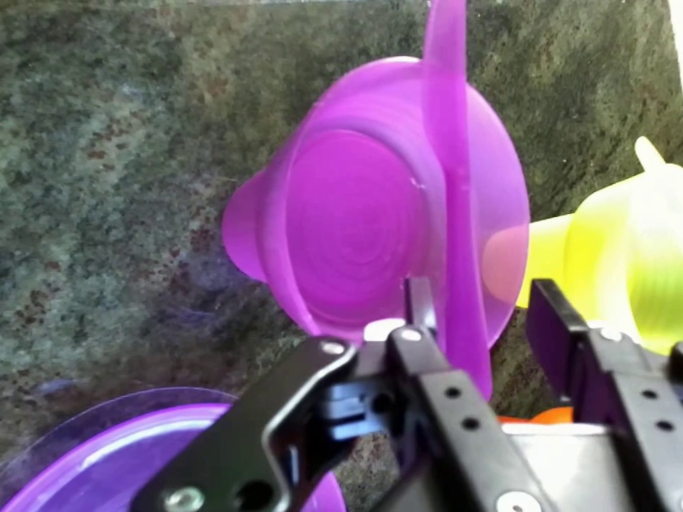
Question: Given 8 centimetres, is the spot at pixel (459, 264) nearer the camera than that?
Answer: no

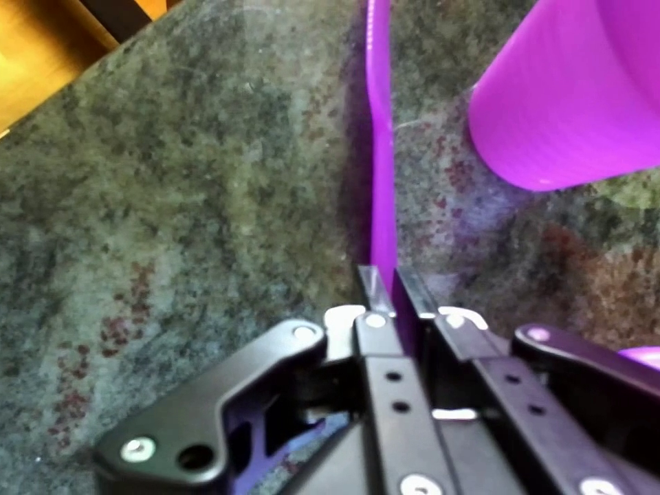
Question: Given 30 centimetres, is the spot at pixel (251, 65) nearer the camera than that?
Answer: yes

